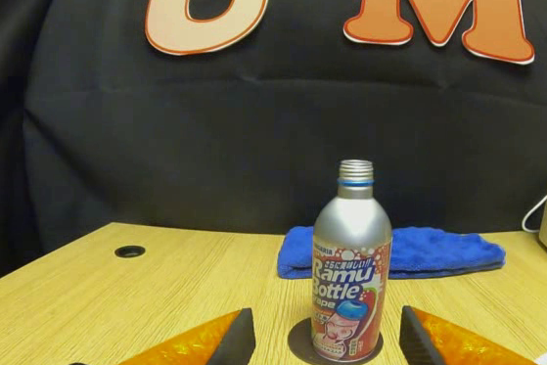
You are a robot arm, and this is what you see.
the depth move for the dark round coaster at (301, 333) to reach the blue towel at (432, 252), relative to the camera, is farther
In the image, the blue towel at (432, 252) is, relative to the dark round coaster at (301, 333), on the right.
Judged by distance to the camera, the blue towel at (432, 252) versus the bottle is farther.
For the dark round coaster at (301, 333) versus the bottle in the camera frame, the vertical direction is down.
